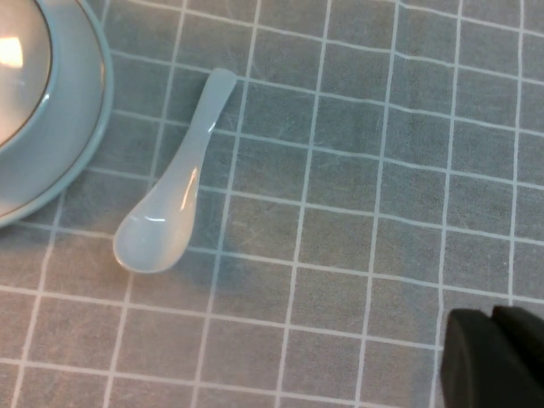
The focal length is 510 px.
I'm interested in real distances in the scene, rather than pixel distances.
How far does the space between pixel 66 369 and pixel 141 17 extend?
0.22 meters

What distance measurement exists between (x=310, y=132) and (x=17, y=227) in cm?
18.7

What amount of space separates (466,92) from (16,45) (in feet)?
0.94

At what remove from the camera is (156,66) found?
340 millimetres

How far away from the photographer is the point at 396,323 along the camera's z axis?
320 millimetres

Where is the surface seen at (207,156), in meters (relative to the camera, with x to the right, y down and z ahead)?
(-0.041, -0.030, 0.331)

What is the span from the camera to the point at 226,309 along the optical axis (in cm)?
31.2

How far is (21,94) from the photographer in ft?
0.93

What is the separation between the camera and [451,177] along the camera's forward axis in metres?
0.35

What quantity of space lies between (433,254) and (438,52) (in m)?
0.15

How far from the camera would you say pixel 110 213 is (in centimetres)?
31.7

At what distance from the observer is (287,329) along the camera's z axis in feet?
1.02

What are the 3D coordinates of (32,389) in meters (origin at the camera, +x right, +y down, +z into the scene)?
(-0.133, 0.103, 0.293)

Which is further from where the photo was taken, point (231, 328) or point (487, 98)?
point (487, 98)

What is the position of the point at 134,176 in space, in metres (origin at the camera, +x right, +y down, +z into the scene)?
(-0.084, -0.017, 0.323)

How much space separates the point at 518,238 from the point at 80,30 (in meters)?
0.31

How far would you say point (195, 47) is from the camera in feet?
1.13

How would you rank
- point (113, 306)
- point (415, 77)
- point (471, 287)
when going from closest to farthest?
point (113, 306)
point (471, 287)
point (415, 77)

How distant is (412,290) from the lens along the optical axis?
1.067ft

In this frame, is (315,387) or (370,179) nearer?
(315,387)

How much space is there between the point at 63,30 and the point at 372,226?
8.87 inches

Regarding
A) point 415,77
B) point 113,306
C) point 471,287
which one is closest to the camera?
point 113,306

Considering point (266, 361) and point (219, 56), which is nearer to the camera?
point (266, 361)
